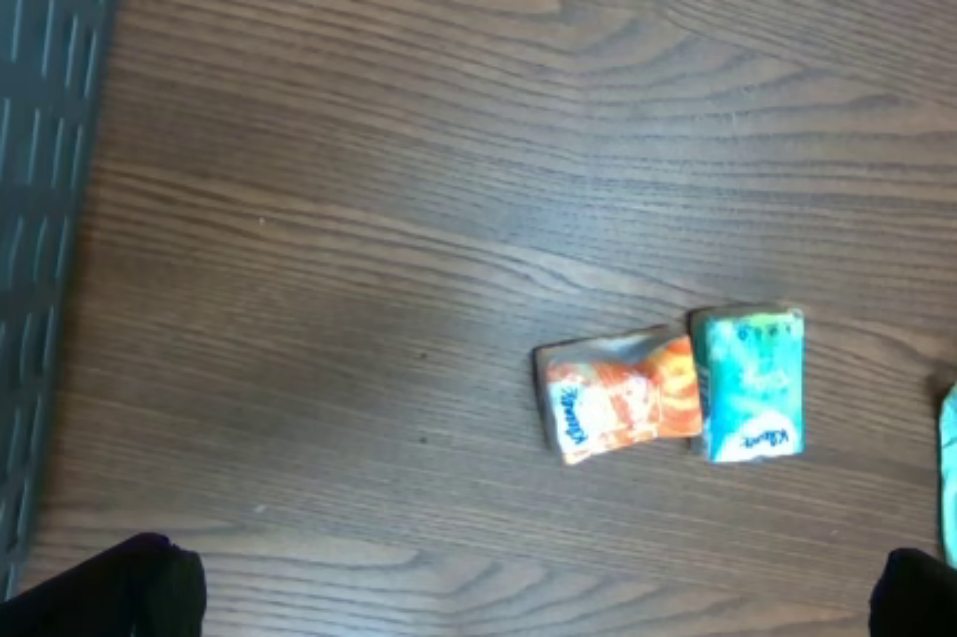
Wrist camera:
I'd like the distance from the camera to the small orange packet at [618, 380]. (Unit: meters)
0.341m from the camera.
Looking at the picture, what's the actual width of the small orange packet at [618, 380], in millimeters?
I'd estimate 74mm.
